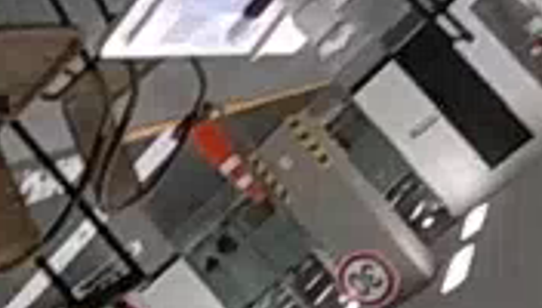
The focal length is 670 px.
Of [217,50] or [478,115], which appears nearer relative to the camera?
[217,50]

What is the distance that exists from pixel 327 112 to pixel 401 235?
2.44 metres

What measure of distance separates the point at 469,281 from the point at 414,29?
4.31 meters

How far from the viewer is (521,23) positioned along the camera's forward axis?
31.304ft

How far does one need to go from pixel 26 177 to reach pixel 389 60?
293.98 inches

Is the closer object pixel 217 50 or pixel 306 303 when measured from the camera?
pixel 217 50

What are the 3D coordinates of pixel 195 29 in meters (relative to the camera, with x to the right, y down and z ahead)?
(-0.157, -0.250, 1.378)

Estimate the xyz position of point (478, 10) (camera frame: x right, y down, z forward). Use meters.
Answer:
(2.815, -1.933, 9.712)

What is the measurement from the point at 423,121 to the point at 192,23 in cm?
909.2

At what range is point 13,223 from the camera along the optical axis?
171.2 cm

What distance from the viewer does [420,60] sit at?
1005.5cm

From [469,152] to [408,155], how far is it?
866 mm

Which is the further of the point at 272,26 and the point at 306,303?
the point at 306,303

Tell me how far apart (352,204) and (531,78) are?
10.836 feet

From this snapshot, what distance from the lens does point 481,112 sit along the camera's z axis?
9.82m

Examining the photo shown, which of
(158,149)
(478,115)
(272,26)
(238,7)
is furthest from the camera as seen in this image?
(478,115)

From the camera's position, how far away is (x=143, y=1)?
43.88 inches

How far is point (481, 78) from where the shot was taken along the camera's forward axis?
9.77 metres

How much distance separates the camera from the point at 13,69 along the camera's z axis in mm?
1540

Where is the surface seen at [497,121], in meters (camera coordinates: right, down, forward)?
(3.135, -0.421, 9.766)

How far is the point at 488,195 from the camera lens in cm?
989.6

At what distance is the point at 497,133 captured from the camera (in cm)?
977.7

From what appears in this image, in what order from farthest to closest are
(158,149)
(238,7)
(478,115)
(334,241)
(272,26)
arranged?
1. (478,115)
2. (334,241)
3. (158,149)
4. (272,26)
5. (238,7)
